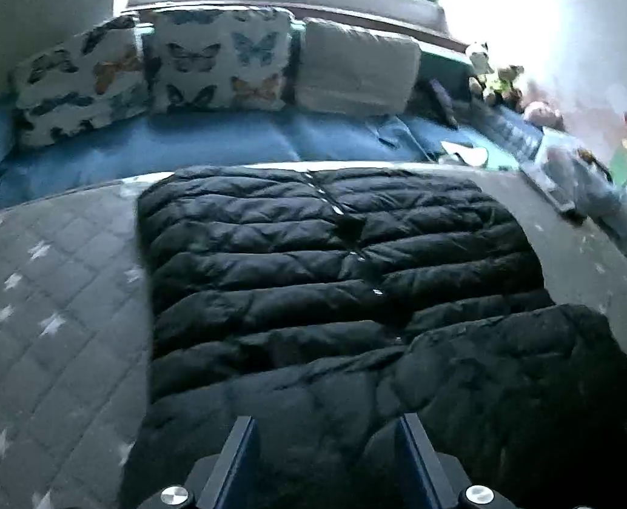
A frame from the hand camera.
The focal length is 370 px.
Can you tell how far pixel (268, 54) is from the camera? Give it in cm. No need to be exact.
around 162 cm

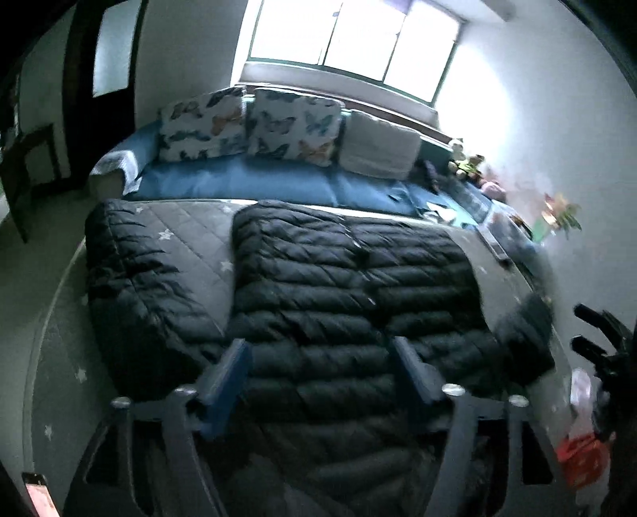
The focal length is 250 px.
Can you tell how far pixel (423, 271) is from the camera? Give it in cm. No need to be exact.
around 41 cm

